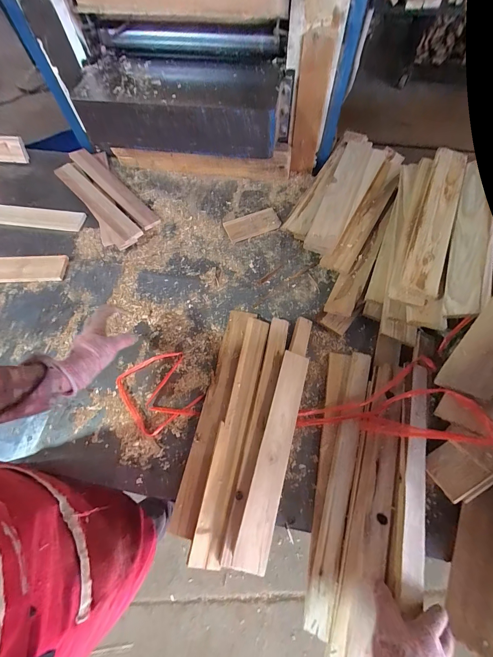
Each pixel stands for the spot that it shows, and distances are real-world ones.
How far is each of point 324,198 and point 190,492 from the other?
814 mm

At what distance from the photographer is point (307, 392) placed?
0.631 meters

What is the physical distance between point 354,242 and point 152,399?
0.648 meters

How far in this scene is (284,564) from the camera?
3.325 ft

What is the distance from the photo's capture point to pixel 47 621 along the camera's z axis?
0.327 metres

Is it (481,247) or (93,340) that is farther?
(481,247)

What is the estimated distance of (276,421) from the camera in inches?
22.21

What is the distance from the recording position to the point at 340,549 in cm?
48.3

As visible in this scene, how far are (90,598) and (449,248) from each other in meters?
0.916

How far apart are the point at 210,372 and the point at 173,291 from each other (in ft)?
0.842

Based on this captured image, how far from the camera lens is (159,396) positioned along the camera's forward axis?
2.090 ft

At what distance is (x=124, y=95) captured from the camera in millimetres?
695

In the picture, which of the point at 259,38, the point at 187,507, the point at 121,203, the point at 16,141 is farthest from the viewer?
the point at 16,141

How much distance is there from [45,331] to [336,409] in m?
0.737

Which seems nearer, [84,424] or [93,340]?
[93,340]

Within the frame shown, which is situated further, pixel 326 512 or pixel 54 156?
pixel 54 156

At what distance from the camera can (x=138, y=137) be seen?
2.531 feet

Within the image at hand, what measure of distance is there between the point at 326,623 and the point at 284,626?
73.3 centimetres

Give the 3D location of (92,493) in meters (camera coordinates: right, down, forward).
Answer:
(-0.334, 0.358, 0.601)

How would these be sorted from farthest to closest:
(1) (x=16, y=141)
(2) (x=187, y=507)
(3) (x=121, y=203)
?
1. (1) (x=16, y=141)
2. (3) (x=121, y=203)
3. (2) (x=187, y=507)

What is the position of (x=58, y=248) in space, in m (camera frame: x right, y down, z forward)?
(-0.569, -0.242, 0.842)

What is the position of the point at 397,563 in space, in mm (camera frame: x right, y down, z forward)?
(237, 369, 436)

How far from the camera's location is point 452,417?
45.6 centimetres
